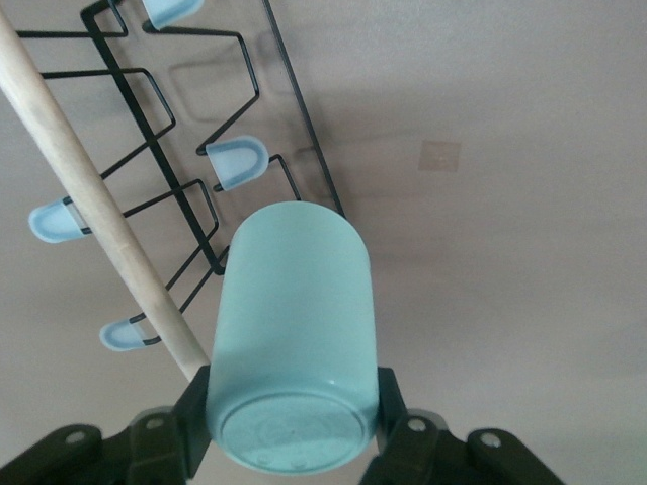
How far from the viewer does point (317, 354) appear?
0.123 m

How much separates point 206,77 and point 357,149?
0.422 feet

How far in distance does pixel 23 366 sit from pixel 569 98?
0.619 m

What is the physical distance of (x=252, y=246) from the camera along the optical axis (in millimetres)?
164

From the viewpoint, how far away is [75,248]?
0.381 metres

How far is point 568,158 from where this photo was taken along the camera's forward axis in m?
0.295

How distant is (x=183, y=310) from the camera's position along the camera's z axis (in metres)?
0.388

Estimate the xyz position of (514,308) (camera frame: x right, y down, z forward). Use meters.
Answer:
(0.176, 0.061, 0.357)

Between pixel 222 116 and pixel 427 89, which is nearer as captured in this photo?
pixel 427 89

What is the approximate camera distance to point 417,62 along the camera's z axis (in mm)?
278

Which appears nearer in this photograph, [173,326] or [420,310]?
[173,326]

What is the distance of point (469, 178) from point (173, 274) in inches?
11.13

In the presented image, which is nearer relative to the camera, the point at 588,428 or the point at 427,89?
the point at 427,89

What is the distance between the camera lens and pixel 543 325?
0.362 m

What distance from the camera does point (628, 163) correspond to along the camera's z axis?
0.957 feet

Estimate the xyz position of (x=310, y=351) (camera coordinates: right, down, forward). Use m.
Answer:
(-0.004, 0.035, 0.124)

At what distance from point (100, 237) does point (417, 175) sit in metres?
0.232
